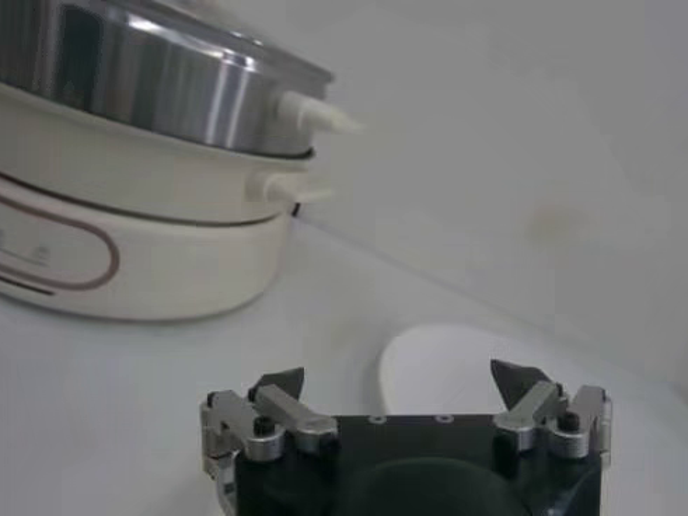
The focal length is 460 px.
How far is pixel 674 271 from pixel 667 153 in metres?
0.154

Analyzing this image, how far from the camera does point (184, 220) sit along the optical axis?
1.106 ft

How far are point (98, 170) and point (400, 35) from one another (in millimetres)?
480

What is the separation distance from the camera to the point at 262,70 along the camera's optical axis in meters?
0.320

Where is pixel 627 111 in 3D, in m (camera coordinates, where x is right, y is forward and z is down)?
(0.355, 0.552, -0.183)

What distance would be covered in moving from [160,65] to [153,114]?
2.9 cm

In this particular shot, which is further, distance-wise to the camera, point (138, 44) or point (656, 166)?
point (656, 166)

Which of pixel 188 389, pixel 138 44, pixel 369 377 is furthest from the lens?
pixel 369 377

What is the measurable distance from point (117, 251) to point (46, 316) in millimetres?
77

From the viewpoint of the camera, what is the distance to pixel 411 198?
0.678 meters

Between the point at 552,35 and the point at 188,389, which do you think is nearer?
the point at 188,389

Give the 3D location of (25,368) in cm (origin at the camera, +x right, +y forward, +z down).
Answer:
(-19.3, 29.3, 6.7)

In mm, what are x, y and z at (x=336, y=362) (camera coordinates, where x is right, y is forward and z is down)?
(-5, 403, 91)

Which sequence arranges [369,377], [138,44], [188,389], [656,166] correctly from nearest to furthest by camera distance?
[138,44] → [188,389] → [369,377] → [656,166]

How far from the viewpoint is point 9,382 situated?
0.279 meters

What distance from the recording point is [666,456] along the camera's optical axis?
1.371ft

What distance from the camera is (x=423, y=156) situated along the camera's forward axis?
657mm

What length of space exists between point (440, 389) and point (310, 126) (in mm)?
245

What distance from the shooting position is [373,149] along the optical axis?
2.234ft

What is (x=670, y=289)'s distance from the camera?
581 millimetres

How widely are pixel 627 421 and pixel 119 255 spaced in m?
0.501

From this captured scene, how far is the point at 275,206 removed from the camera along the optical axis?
0.398 metres

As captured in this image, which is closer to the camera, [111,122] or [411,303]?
[111,122]
